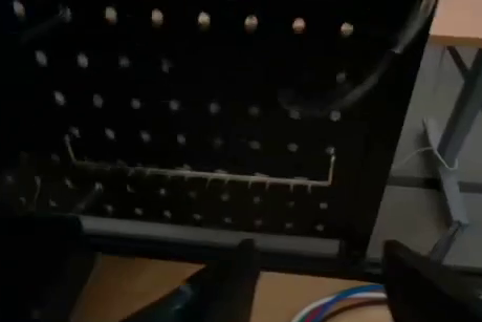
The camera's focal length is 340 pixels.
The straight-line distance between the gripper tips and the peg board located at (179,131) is 21.2cm.
